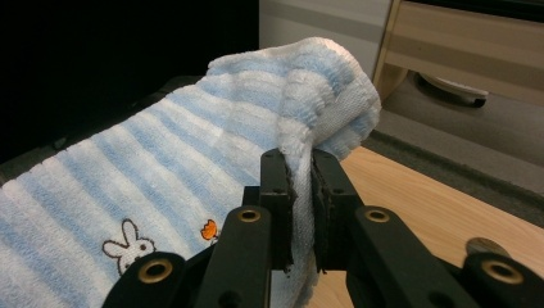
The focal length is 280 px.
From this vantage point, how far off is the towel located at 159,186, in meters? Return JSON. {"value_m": 0.141}
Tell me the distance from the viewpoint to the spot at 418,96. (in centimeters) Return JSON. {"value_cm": 162.0}
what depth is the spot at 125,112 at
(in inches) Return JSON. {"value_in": 59.9}
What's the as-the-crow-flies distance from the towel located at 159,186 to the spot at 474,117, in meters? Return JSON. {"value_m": 1.752}
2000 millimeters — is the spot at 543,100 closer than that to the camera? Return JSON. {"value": true}
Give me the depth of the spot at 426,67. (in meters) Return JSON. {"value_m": 1.194}
